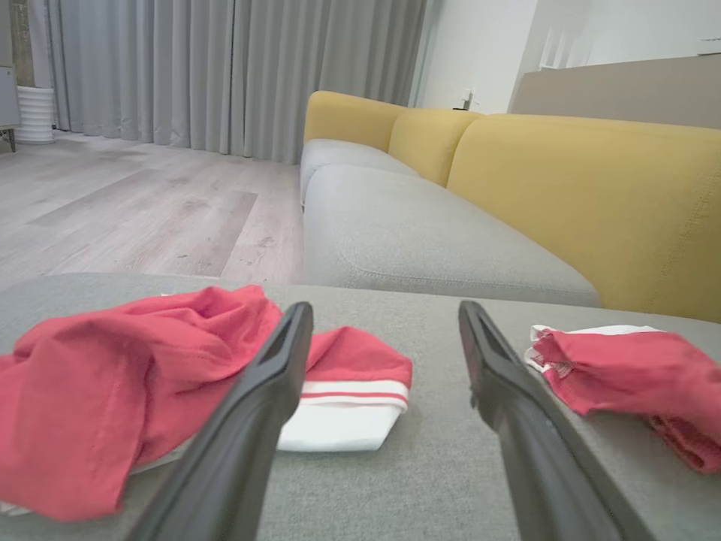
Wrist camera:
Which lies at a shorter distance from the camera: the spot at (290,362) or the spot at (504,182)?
spot at (290,362)
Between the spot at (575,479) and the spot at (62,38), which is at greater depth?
spot at (62,38)
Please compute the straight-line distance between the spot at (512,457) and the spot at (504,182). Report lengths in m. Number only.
1.27
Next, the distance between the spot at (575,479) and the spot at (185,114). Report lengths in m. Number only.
3.89
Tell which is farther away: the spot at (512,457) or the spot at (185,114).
spot at (185,114)
